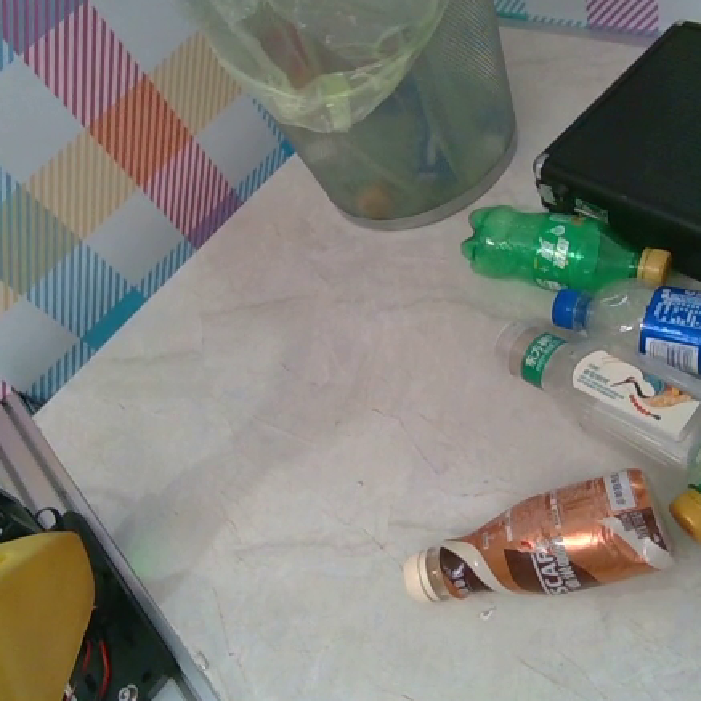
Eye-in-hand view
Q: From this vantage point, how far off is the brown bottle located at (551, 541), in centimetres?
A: 36.1 centimetres
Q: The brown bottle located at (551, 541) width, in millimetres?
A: 53 millimetres
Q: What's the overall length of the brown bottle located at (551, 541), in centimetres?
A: 16.1 centimetres
